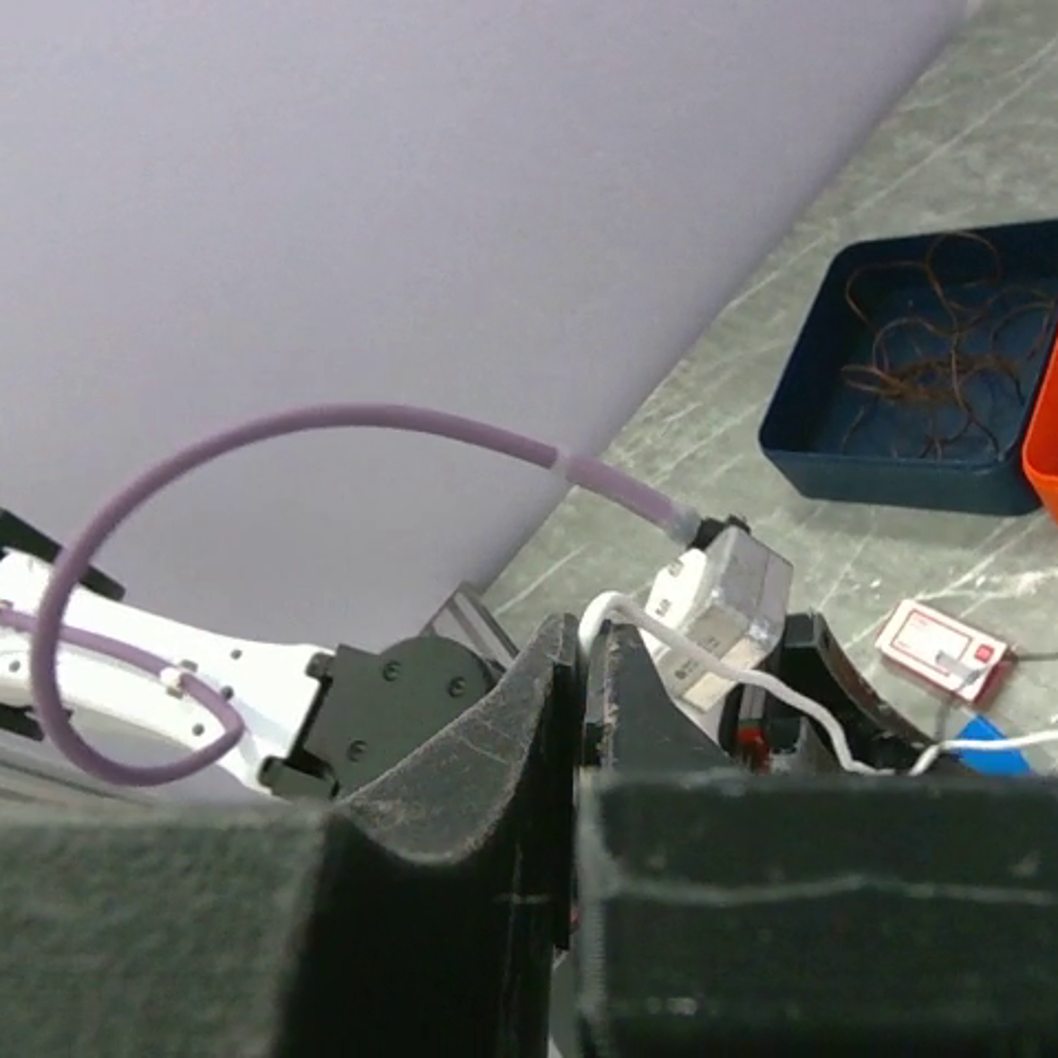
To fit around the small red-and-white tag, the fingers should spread 4 cm.
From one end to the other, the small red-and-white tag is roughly 7 cm.
